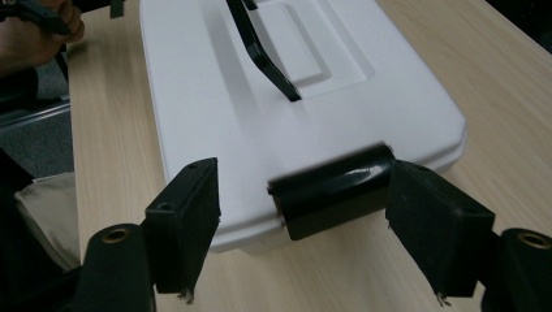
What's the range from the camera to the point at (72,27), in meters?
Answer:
0.389
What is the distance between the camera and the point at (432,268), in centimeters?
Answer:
7.6
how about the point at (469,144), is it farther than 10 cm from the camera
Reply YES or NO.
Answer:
YES
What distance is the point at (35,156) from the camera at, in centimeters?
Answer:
112.9
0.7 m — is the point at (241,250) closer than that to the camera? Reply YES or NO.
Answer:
YES
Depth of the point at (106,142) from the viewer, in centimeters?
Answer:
34.8
